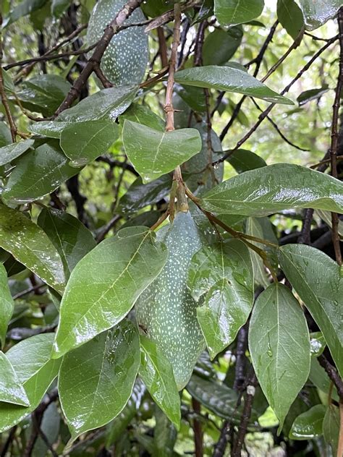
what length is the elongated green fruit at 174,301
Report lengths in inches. 3.7 in
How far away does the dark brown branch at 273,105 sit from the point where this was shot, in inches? 20.2 in
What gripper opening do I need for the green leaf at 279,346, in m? 0.031 m
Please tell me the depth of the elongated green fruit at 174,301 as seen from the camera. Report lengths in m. 0.408 m
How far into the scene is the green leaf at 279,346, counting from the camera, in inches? 16.1 in
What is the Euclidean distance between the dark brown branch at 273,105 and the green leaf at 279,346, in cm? 17.9 cm
